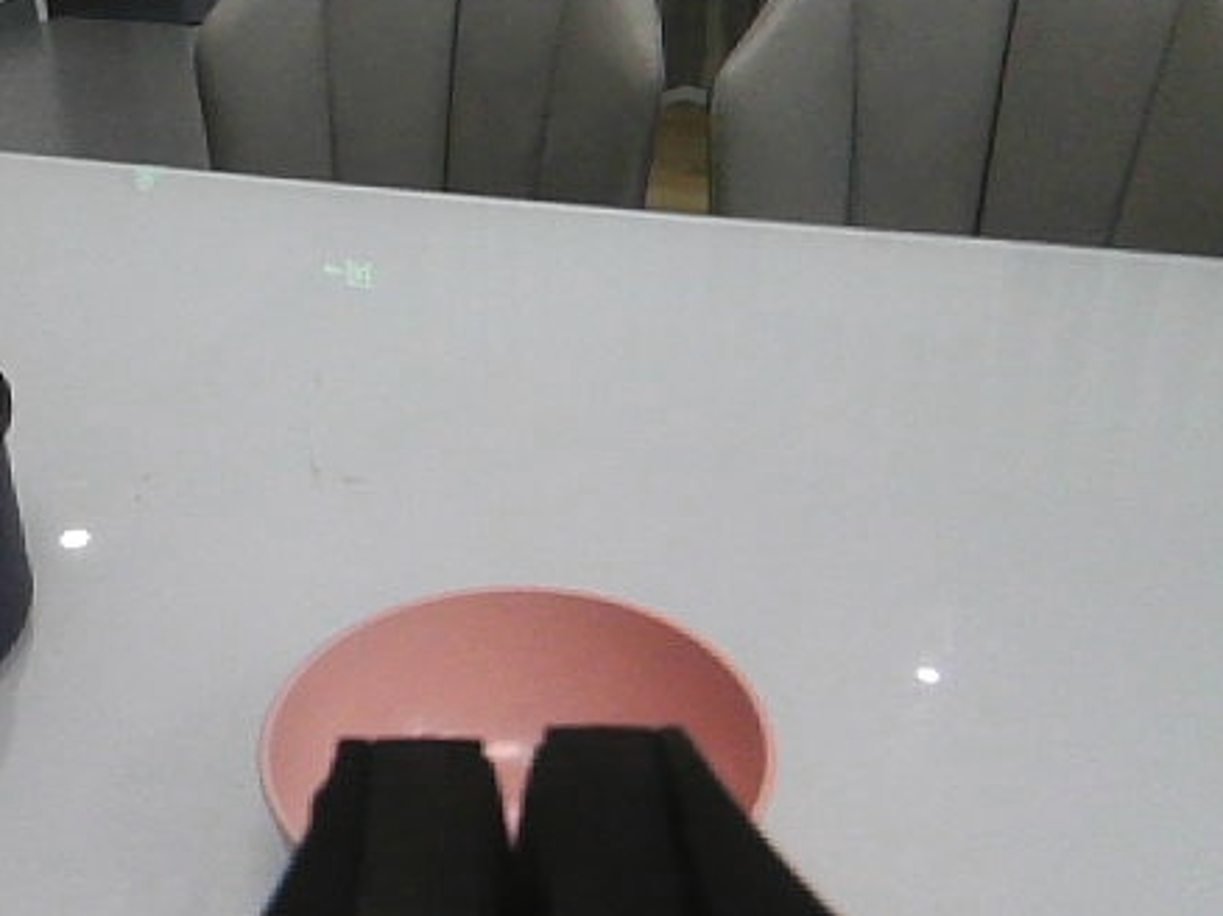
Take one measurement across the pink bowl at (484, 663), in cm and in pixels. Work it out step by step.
True size ≈ 13.8 cm
Edge pixels: (266, 721), (752, 694)
Apparent size = √((752 − 266)² + (721 − 694)²) = 487 px
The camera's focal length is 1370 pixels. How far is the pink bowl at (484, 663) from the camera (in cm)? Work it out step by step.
Depth = focal length × true size / apparent size = 1370 × 13.8 / 487 = 38.8 cm
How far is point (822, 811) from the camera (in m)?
0.419
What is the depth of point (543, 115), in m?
1.364
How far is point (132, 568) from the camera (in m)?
0.540
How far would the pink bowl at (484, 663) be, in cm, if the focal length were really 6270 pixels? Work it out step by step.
Depth = focal length × true size / apparent size = 6270 × 13.8 / 487 = 177.7 cm
